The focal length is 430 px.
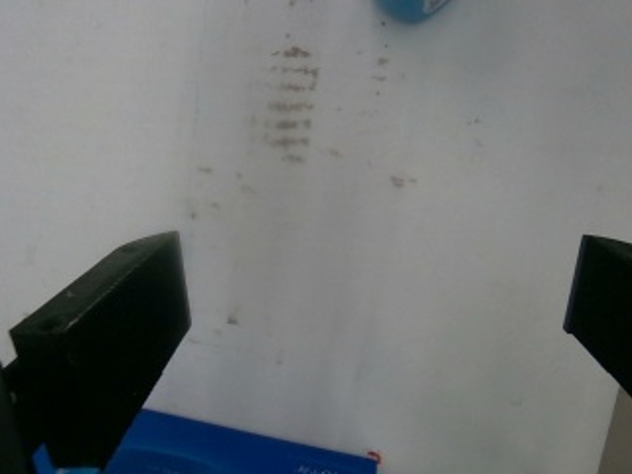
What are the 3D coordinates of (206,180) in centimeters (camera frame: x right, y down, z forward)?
(-7.2, -3.7, 28.4)

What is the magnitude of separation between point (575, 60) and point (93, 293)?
0.925 feet

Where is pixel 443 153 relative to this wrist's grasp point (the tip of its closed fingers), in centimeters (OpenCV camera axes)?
(6.4, -5.8, 14.9)

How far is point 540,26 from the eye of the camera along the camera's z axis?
0.246 m

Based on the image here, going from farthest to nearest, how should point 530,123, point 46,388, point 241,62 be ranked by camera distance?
1. point 241,62
2. point 530,123
3. point 46,388

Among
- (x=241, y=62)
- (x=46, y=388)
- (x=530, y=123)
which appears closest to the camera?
(x=46, y=388)

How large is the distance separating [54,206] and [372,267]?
22.3 cm

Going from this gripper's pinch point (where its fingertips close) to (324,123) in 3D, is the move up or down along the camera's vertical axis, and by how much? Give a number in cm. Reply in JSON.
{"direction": "up", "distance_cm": 7.8}

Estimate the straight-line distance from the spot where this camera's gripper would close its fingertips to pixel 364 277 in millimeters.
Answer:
166

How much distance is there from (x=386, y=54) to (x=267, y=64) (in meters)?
0.074

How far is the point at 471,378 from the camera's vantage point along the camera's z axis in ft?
0.897

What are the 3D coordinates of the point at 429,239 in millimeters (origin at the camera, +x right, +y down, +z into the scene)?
(72, 2, 268)

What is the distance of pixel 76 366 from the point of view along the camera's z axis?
6.5 cm

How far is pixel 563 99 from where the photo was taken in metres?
0.248

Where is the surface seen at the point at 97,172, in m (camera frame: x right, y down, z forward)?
(-0.148, -0.044, 0.294)

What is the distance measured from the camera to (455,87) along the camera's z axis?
0.841 ft

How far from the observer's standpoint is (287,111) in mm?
272

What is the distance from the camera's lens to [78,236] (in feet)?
0.988

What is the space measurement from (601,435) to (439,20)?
11.05 inches

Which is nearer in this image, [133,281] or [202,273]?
[133,281]

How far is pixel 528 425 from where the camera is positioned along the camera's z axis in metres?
0.271

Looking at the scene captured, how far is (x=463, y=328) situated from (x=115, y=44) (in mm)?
292

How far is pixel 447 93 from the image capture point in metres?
0.257

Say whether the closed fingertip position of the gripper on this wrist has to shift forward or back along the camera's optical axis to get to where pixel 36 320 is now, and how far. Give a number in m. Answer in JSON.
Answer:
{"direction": "back", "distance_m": 0.047}

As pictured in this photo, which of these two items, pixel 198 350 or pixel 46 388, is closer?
pixel 46 388

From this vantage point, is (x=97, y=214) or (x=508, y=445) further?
(x=97, y=214)

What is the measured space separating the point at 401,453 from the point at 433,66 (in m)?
0.252
